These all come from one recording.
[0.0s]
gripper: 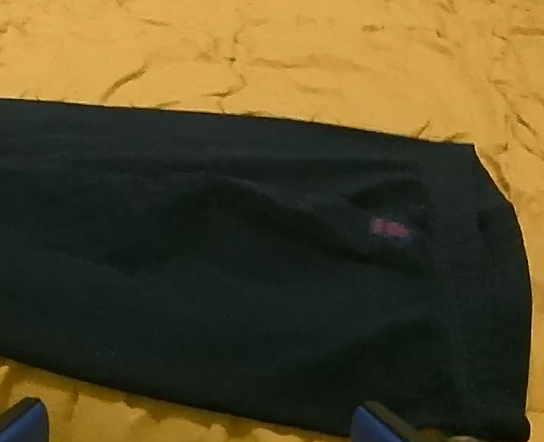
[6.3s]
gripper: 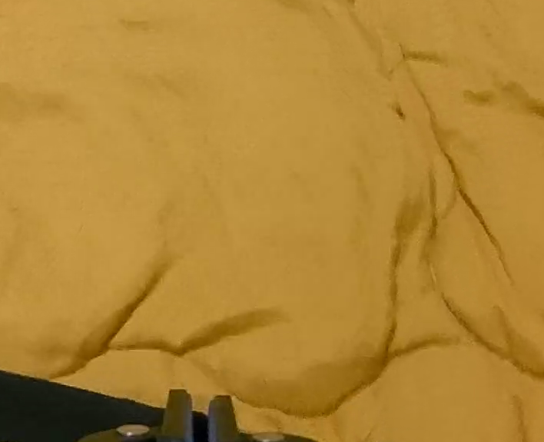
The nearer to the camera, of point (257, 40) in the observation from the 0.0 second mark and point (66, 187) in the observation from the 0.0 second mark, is point (66, 187) in the observation from the 0.0 second mark.
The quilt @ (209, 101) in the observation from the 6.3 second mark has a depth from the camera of 280 millimetres.
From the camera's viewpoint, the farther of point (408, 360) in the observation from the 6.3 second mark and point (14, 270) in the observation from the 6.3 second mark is point (14, 270) in the observation from the 6.3 second mark.
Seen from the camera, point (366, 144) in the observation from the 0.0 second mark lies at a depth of 548 millimetres.
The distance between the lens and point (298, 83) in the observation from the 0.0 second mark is 675 millimetres.
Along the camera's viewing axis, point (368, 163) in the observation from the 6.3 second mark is 240 millimetres out.
